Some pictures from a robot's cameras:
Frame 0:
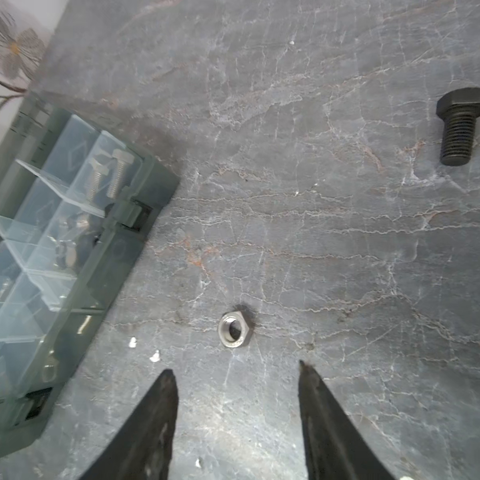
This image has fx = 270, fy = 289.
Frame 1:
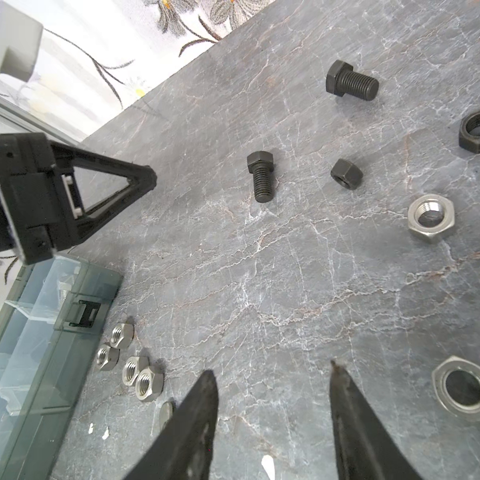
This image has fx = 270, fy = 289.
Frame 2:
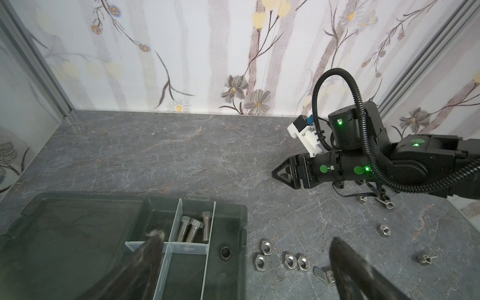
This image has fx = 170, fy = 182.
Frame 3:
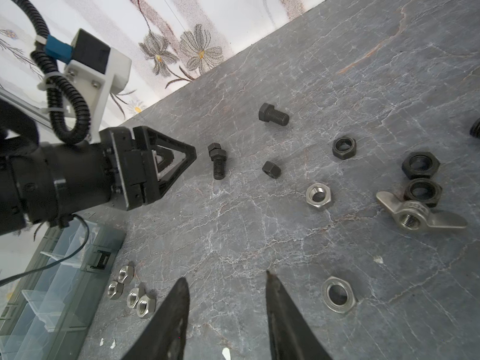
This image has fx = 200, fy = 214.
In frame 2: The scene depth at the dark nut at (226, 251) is 31.8 cm.
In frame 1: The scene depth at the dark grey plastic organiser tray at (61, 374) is 29.3 cm.
